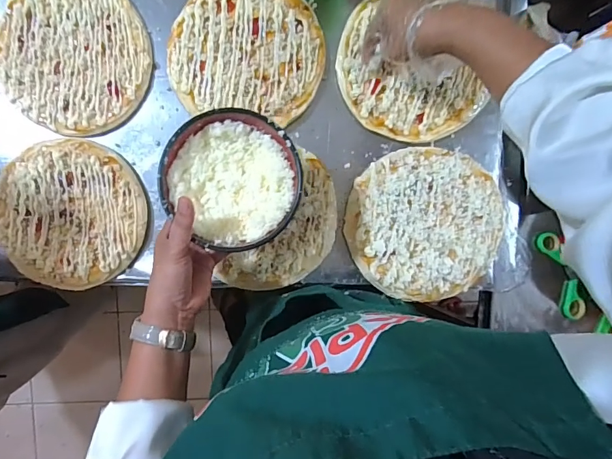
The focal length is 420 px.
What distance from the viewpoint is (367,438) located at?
7.42 inches

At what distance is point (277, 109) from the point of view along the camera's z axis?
0.560m

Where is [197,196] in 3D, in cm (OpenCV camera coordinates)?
(-11.9, -3.6, 44.3)

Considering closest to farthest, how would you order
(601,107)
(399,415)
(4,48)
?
(399,415), (601,107), (4,48)

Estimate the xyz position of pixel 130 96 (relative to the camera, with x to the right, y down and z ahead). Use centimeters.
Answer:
(-24.0, -18.0, 54.8)

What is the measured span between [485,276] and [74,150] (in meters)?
0.591

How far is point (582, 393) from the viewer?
22.3cm

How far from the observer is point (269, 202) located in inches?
17.39

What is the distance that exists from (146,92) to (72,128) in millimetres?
112

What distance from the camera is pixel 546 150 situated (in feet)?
1.181

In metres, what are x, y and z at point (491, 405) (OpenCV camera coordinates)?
(0.083, 0.080, 0.197)

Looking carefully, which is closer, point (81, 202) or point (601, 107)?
point (601, 107)

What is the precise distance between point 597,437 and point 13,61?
68.8 cm

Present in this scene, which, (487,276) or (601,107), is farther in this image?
(487,276)

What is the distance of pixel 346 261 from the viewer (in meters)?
0.588

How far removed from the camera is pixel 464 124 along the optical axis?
58.9 centimetres

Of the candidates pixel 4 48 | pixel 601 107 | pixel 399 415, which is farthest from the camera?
pixel 4 48

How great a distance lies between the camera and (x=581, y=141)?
1.116ft

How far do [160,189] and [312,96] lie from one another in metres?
0.264

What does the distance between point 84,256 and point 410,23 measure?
47.7 centimetres

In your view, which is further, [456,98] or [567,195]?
[456,98]

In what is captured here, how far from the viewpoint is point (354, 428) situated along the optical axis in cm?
19.7

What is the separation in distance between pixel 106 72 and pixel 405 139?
41.2 centimetres
